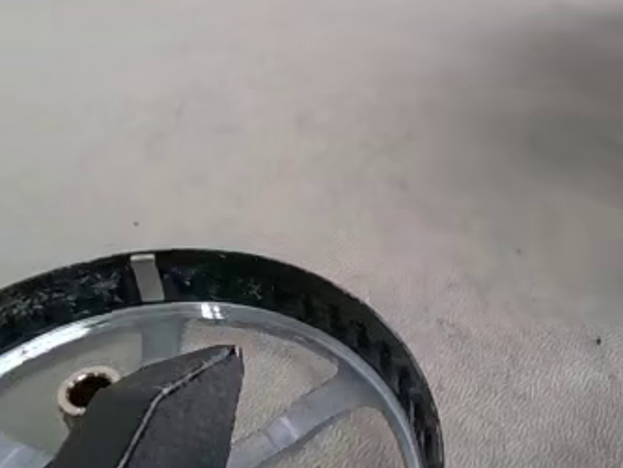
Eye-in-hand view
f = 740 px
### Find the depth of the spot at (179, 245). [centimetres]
14.5 cm

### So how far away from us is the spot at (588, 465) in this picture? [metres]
0.104 m

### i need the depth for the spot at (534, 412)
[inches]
4.4 in

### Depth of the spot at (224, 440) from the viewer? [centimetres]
9.1 cm

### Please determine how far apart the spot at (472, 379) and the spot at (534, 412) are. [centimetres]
1.2 cm

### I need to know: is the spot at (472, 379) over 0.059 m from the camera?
Yes

